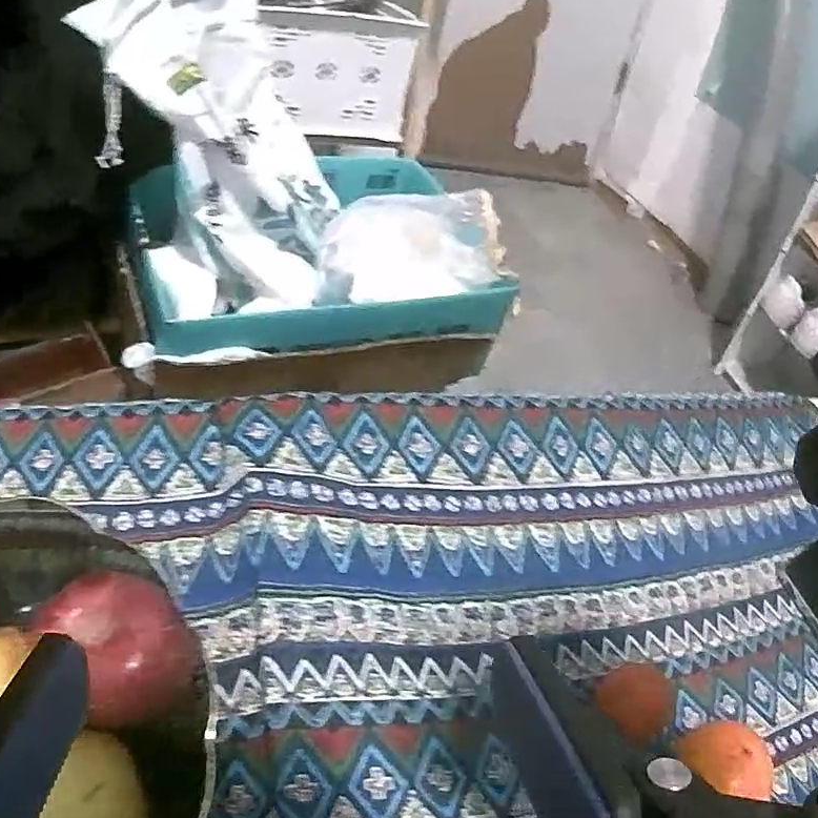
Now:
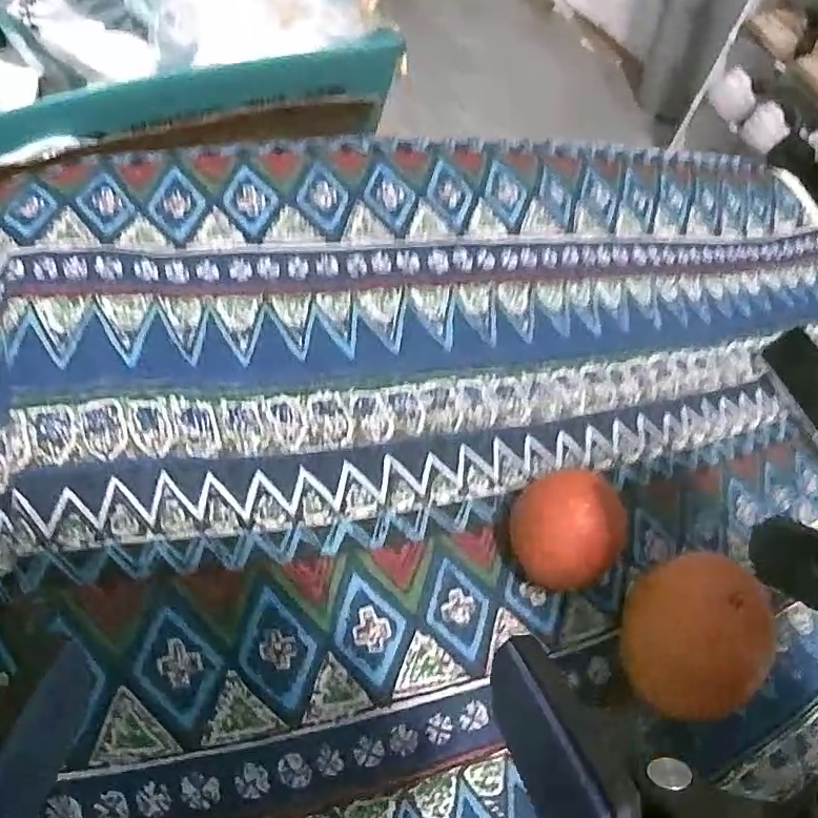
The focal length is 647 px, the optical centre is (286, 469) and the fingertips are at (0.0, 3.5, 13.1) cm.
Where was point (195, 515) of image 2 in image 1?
[389, 685]
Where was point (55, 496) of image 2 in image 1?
[295, 664]
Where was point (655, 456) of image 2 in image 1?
[696, 651]
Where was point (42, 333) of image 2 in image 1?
[278, 540]
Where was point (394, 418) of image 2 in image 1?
[517, 623]
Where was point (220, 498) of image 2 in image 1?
[404, 674]
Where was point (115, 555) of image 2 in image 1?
[337, 709]
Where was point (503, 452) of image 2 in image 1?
[587, 650]
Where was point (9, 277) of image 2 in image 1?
[247, 489]
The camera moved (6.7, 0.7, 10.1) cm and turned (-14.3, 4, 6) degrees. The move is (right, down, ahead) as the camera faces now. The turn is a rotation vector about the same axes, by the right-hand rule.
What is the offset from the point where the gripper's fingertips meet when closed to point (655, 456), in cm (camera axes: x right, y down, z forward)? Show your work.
Same point in image 1: (696, 651)
Lens distortion: too large to triangulate
Depth by eye ≈ 28.2 cm
Right of the camera ≈ 18.2 cm
Down from the camera ≈ -0.6 cm
From the fingertips = (right, down, depth) − fingertips = (18.2, -0.6, 28.2) − (0.0, 3.5, 13.1) = (18.2, -4.1, 15.1) cm
Between the fingers? no
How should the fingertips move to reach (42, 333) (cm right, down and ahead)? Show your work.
Same point in image 1: (278, 540)
Lens distortion: too large to triangulate
Depth by eye ≈ 23.6 cm
Right of the camera ≈ -9.5 cm
Down from the camera ≈ -5.3 cm
From the fingertips = (right, down, depth) − fingertips = (-9.5, -5.3, 23.6) − (0.0, 3.5, 13.1) = (-9.5, -8.8, 10.5) cm
Between the fingers? no
